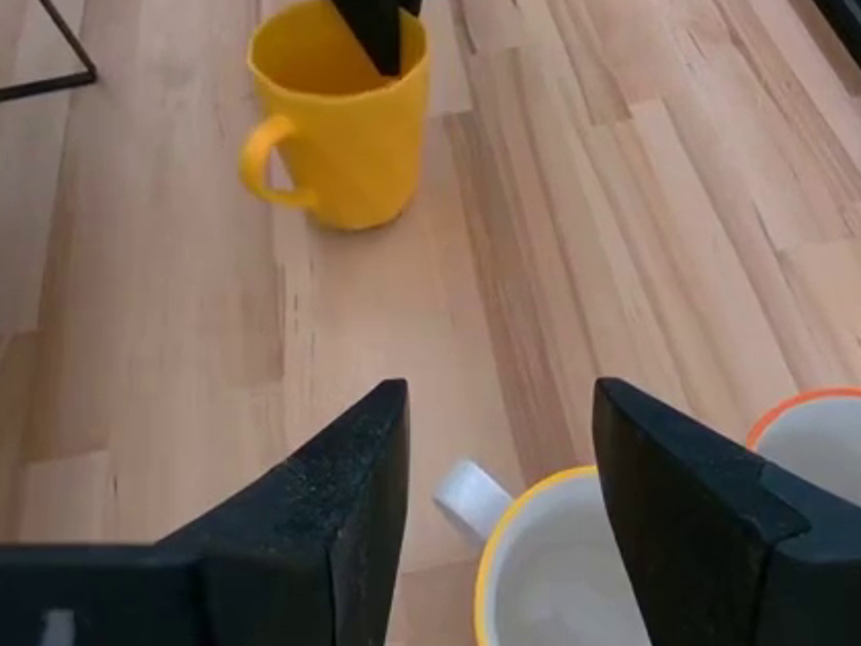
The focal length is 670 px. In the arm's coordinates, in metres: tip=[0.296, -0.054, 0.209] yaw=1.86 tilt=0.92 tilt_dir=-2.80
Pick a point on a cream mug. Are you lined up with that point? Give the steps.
Cream mug: pixel (564, 571)
Going straight down, the gripper lands at: (505, 543)
Gap right in the picture ≈ 0.027 m
Gap up in the picture ≈ 0.008 m, ignoring height (the point only appears below the landing spot because of the viewpoint)
Picture right, in the arm's axes = (cos(yaw), sin(yaw)) = (cos(1.86), sin(1.86)) = (-0.285, 0.958)
Picture up, in the arm's axes = (-sin(yaw), cos(yaw)) = (-0.958, -0.285)
Move = gap right * picture right + gap up * picture up = 0.027 * (-0.285, 0.958) + 0.008 * (-0.958, -0.285) = (-0.015, 0.024) m
New position = tip + move = (0.296, -0.054) + (-0.015, 0.024) = (0.281, -0.030) m
Distance to move = sqrt((-0.015)^2 + 0.024^2) = 0.028 m
Lined up (within 0.02 m)? 0.028 >= 0.02, so no
